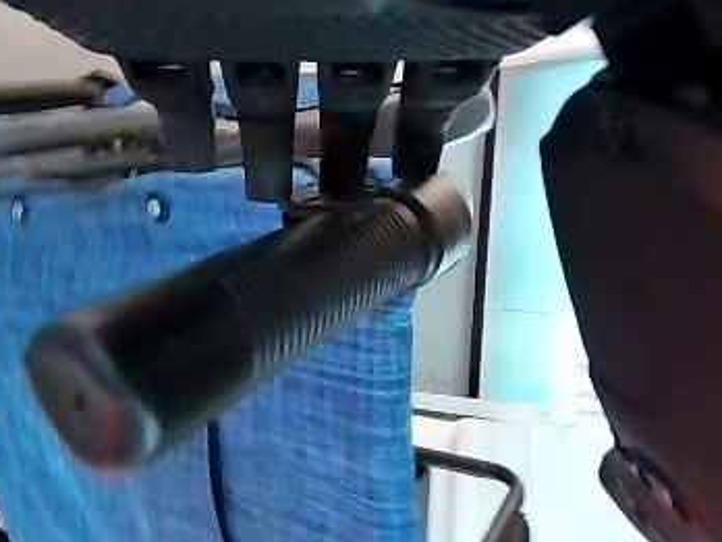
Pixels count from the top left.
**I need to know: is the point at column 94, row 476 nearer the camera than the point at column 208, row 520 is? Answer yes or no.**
No

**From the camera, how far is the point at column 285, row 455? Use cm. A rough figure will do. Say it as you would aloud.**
Twenty-seven centimetres

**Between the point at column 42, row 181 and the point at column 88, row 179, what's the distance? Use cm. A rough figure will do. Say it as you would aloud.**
Four centimetres

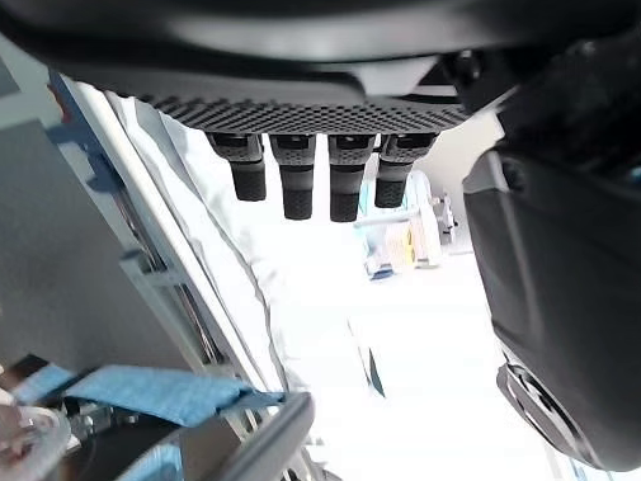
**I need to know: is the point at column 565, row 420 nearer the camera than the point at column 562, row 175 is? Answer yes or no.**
No

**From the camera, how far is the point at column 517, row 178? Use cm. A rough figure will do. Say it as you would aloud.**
Six centimetres

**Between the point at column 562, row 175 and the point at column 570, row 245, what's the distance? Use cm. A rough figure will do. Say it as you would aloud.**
One centimetre

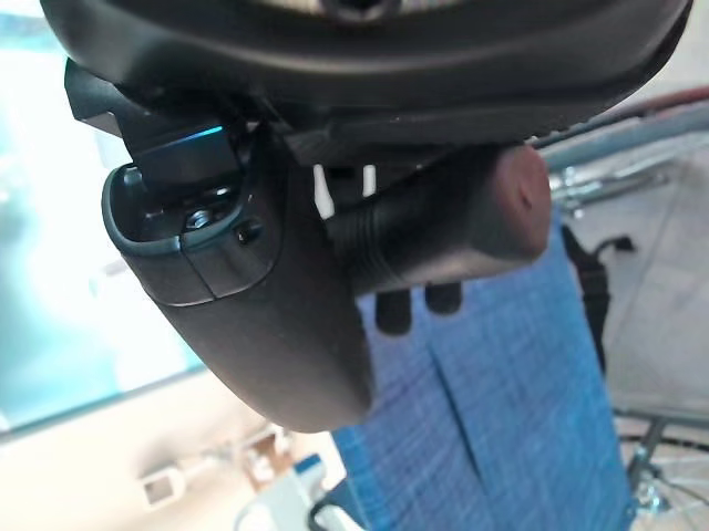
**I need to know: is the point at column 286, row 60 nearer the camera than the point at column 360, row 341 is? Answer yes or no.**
Yes

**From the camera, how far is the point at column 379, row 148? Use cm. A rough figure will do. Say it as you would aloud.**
Seven centimetres

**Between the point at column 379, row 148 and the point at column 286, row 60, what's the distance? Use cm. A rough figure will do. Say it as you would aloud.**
Four centimetres

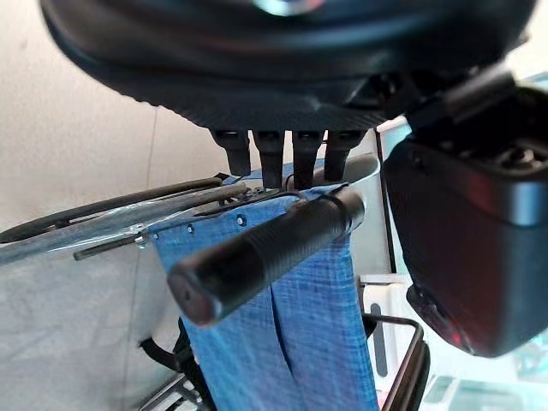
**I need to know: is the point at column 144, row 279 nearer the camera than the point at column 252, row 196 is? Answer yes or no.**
No

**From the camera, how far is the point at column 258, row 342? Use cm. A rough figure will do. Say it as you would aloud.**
Thirty centimetres

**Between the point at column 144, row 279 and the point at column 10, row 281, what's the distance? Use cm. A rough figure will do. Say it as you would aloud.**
Twenty-seven centimetres

